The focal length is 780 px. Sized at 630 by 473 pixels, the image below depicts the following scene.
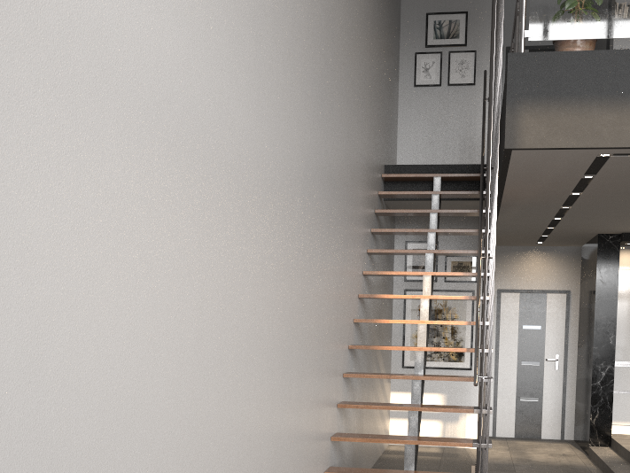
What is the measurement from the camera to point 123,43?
7.90 feet

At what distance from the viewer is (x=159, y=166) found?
263 centimetres

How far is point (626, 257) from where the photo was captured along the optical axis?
9346 millimetres

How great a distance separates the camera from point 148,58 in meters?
2.58

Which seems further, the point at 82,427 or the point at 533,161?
the point at 533,161

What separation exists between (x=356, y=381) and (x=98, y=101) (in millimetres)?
4949

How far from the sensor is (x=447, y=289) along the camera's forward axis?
961 centimetres

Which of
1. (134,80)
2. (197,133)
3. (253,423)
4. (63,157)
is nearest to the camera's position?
(63,157)

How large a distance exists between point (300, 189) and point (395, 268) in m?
5.28

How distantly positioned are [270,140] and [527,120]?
6.34 ft

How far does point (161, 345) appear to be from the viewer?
2.59 metres

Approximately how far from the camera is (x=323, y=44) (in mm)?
5342

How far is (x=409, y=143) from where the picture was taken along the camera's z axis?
9.92m

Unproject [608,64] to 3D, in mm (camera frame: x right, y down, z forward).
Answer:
(1838, -1063, 5036)

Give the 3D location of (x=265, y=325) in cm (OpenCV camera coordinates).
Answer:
(-25, 44, 386)

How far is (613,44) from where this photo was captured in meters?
9.36

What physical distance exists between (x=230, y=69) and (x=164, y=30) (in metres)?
0.70

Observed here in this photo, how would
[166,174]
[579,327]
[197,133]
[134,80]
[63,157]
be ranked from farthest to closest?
1. [579,327]
2. [197,133]
3. [166,174]
4. [134,80]
5. [63,157]

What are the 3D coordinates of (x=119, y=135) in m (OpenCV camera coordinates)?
(-0.56, -0.28, 2.35)

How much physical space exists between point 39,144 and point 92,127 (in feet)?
0.91

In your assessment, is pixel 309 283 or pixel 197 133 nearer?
pixel 197 133

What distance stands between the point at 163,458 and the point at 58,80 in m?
1.25
